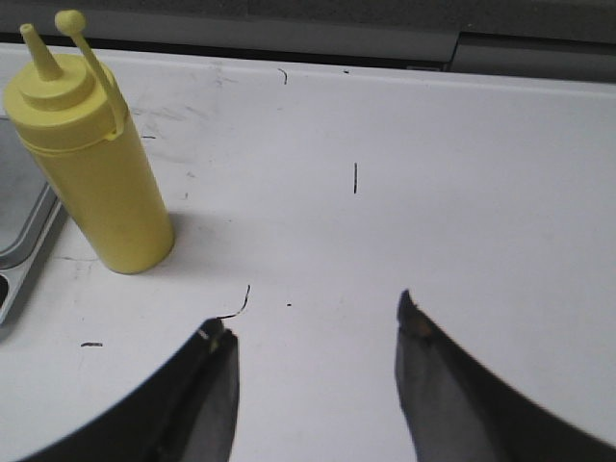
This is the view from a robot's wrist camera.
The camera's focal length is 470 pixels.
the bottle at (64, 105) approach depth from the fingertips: 16.2 centimeters
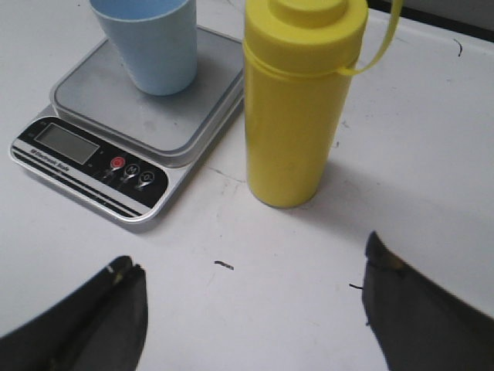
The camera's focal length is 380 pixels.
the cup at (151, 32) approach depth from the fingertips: 17.8 centimeters
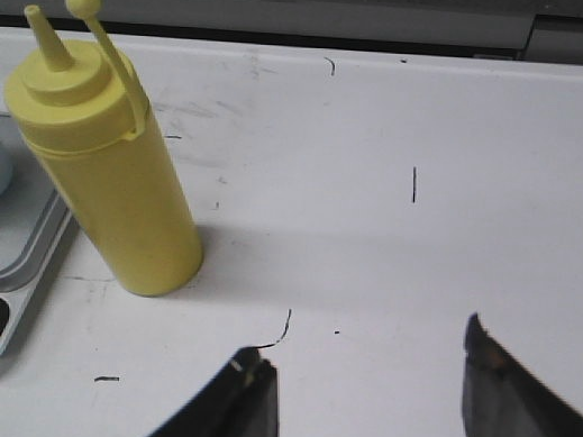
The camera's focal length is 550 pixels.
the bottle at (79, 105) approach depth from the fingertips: 16.3 centimeters
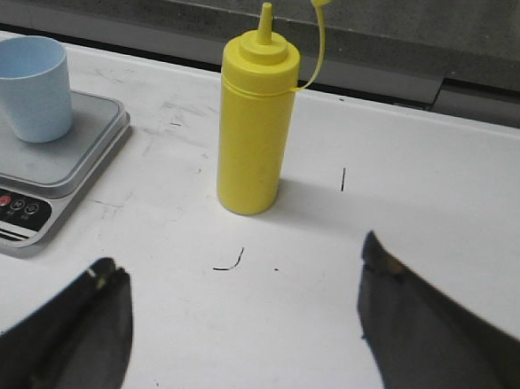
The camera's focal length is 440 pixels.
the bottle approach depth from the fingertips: 23.7 centimeters
